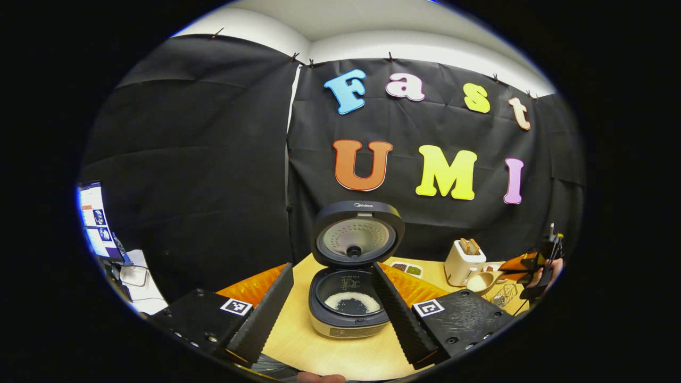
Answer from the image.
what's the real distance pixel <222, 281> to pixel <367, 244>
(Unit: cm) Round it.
82 centimetres

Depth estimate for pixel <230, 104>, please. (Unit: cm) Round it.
55 centimetres

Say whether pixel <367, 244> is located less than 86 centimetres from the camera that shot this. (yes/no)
yes

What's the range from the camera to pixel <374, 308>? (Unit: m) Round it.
0.37 metres

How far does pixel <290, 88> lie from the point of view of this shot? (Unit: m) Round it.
0.84 metres

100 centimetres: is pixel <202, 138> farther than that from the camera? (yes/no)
no

